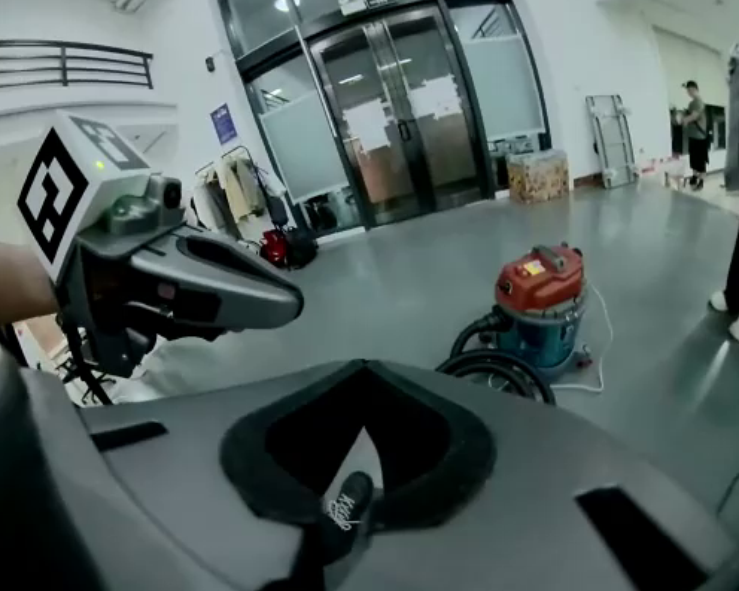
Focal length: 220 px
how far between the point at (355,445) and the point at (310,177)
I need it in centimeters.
roughly 283.9 cm
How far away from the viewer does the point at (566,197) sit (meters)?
1.855 m.
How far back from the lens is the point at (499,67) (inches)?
About 61.6 in.
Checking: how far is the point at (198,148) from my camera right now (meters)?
Estimated at 2.071 m.
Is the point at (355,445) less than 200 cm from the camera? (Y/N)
Y
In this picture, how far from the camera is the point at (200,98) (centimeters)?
Roughly 169.5 cm.
